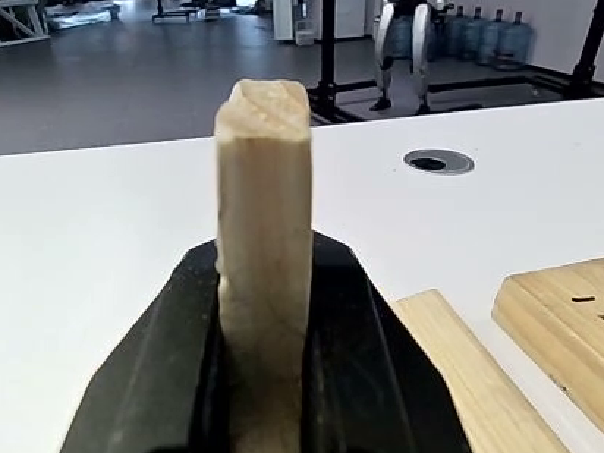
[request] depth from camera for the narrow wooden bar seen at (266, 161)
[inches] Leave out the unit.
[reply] 2.2
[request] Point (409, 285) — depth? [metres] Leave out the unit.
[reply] 0.222
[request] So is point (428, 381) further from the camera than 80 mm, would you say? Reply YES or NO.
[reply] NO.
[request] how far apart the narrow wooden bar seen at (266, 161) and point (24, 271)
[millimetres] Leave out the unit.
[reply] 228
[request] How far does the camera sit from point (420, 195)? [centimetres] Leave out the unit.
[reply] 30.0
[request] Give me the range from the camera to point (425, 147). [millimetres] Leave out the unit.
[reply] 364
